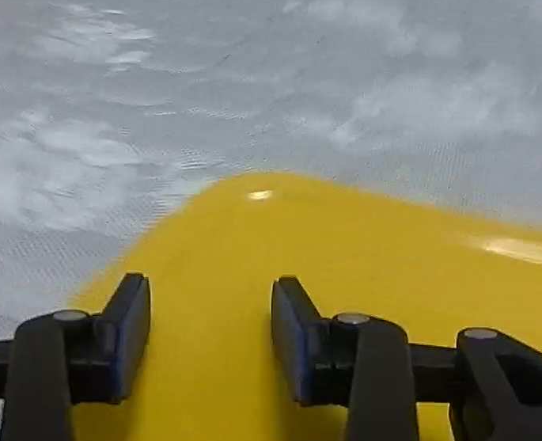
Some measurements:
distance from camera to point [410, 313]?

about 0.159 m

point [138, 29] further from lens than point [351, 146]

yes

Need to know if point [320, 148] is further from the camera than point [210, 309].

yes

